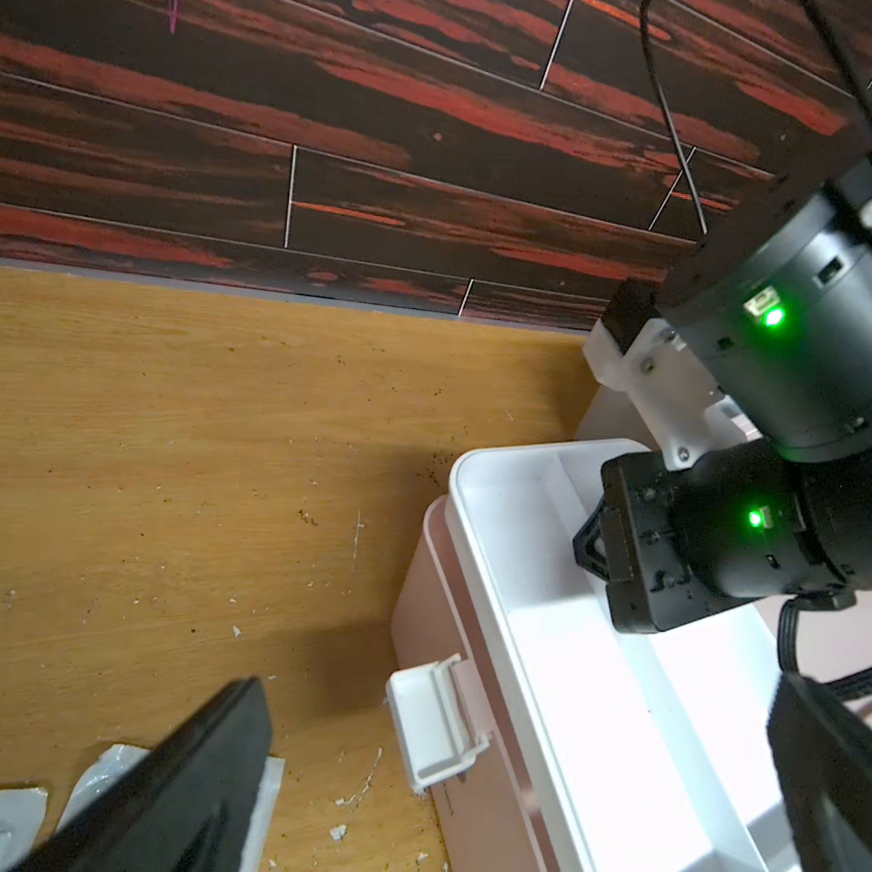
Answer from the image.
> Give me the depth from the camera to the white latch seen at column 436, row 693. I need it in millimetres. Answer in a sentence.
Judging by eye, the white latch seen at column 436, row 693 is 256 millimetres from the camera.
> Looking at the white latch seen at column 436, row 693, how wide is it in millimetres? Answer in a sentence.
To grasp the white latch seen at column 436, row 693, the gripper must open about 43 millimetres.
